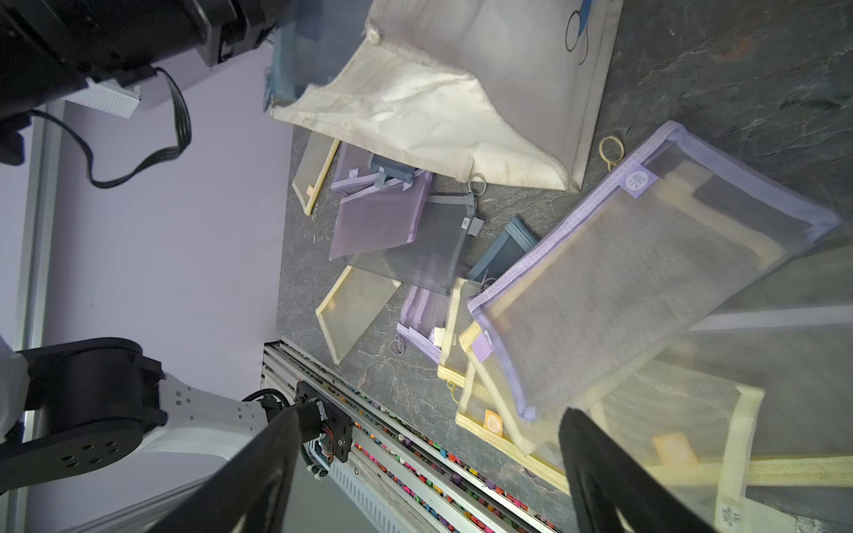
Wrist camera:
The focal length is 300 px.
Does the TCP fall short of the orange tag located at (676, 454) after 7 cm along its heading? Yes.
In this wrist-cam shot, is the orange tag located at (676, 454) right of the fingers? Yes.
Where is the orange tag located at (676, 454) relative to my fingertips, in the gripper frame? Right 19.3 cm, down 14.4 cm, forward 8.4 cm.
